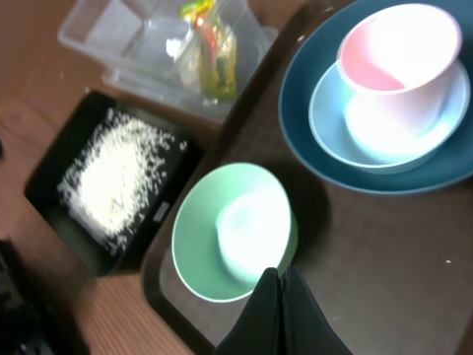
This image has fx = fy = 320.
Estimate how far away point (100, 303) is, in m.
0.370
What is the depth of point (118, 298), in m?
0.359
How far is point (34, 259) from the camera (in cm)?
45.6
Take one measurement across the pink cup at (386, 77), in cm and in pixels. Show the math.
True size ~ 6.5 cm
Opposite edges: (348, 84), (453, 67)
Apparent size = sqrt((453 - 348)**2 + (84 - 67)**2) = 106 px
